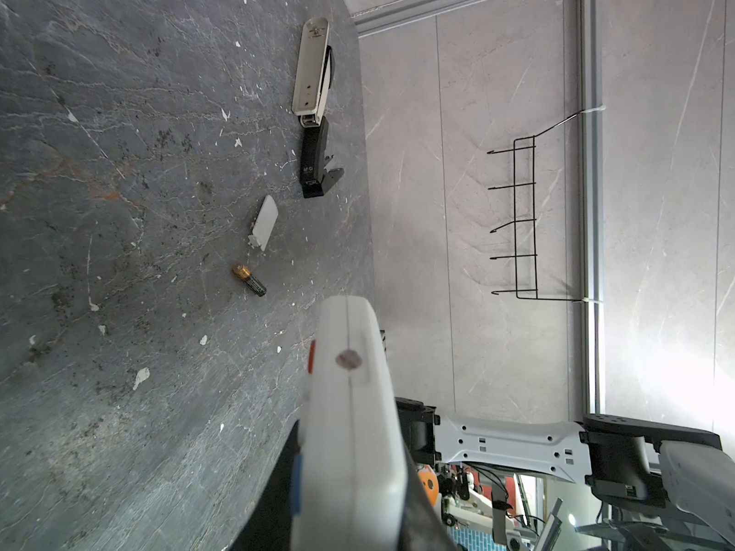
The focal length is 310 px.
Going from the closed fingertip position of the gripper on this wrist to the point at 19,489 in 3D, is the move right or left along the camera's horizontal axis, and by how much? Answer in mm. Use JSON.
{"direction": "left", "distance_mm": 147}

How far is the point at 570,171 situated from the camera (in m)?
0.699

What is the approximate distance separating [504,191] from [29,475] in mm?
810

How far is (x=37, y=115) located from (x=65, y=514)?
0.182m

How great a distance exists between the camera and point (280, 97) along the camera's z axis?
0.354 metres

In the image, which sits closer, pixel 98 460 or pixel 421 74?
pixel 98 460

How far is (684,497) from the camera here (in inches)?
14.05

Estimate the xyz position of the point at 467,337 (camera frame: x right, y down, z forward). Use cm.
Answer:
(24.8, 14.4, 80.9)

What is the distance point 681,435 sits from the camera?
0.399m

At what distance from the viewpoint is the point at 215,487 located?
244mm

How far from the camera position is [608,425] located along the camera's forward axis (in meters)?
0.425

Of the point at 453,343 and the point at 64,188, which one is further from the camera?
the point at 453,343

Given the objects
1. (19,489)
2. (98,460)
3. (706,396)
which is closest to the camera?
(19,489)

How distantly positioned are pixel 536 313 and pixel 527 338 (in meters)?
0.062

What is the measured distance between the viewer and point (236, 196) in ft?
0.894

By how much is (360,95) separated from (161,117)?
1.939 ft

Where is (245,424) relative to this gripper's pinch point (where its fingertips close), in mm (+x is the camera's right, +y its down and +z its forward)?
(-105, 80, 185)

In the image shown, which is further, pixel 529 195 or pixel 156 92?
pixel 529 195

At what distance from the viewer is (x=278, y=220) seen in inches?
13.49

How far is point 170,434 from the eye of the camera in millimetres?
204

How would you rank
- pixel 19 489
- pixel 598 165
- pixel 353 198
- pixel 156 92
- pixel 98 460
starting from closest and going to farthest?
pixel 19 489, pixel 98 460, pixel 156 92, pixel 353 198, pixel 598 165

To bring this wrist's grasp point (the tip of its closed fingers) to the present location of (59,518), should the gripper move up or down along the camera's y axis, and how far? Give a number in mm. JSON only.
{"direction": "down", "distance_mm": 64}

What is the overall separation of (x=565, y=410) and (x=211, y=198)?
872 millimetres

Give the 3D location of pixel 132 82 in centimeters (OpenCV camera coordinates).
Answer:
(-14.8, -11.3, 17.8)

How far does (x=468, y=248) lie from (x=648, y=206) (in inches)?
13.93

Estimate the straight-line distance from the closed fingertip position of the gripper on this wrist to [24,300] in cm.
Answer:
15.7

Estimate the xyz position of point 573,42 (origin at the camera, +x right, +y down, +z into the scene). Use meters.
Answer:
(0.427, -0.457, 0.659)
